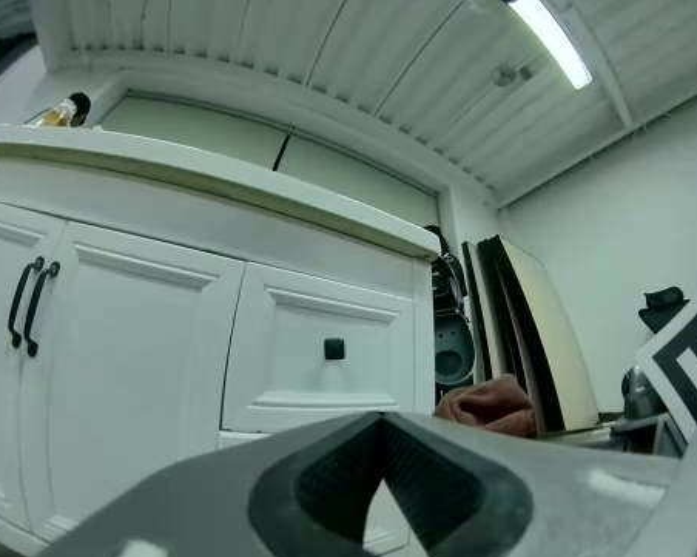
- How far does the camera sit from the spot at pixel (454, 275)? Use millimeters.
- I'd say 1359 millimeters.
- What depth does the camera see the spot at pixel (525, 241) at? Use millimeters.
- 2203 millimeters or so.
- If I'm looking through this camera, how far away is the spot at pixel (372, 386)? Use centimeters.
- I'd estimate 34.5 centimeters.
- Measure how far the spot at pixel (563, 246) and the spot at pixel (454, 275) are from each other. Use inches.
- The distance is about 64.1 inches.
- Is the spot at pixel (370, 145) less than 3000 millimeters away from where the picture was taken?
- Yes
